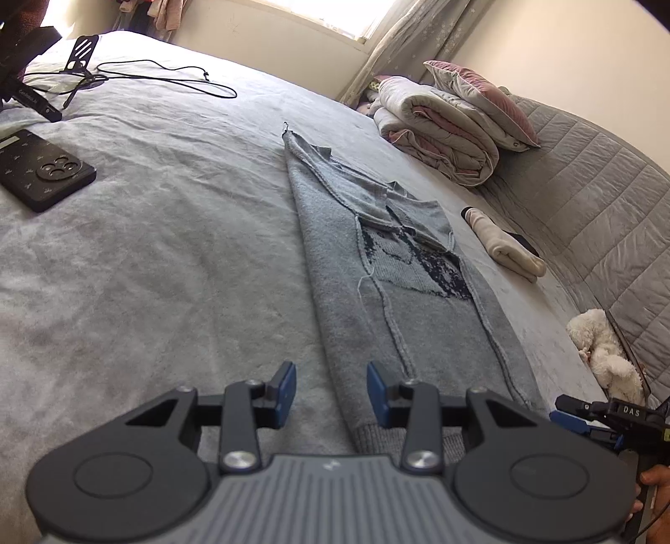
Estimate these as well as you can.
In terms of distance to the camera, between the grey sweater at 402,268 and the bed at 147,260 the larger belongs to the grey sweater.
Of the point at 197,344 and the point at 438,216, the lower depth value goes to the point at 197,344.
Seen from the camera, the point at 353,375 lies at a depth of 184 millimetres.
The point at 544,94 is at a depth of 1112 millimetres.
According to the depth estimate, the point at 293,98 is 904 millimetres from the camera.
